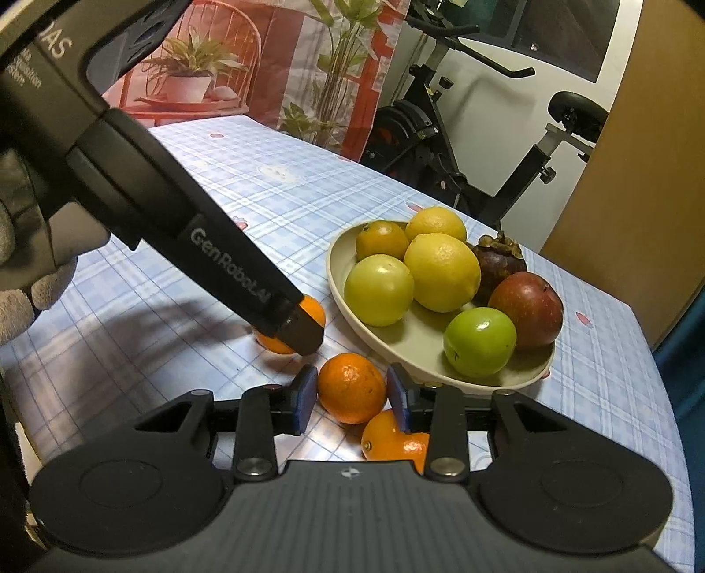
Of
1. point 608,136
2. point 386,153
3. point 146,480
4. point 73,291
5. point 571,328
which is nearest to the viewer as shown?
point 146,480

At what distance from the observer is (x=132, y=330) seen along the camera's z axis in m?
0.16

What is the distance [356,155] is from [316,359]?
120.3 centimetres

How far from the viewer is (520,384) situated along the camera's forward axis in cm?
17.2

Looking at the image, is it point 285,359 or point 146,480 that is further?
point 285,359

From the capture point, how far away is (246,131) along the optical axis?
521 millimetres

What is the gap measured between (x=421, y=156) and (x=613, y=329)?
0.98 meters

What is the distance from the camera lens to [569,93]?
57.1cm

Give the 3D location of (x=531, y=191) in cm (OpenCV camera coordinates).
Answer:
(68.9, -38.1, 107.4)

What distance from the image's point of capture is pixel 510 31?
39.82 inches

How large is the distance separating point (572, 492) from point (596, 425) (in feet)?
0.75

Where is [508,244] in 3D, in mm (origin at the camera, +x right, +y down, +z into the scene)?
(131, -39, 248)

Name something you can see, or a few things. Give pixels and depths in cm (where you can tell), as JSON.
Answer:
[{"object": "beige plate", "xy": [409, 348]}, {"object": "exercise bike", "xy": [420, 132], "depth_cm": 108.2}]

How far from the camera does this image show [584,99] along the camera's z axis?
547 mm

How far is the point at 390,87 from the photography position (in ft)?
4.35

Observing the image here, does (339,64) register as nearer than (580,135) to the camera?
No

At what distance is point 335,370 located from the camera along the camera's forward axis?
0.439 feet

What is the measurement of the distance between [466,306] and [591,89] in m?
1.17
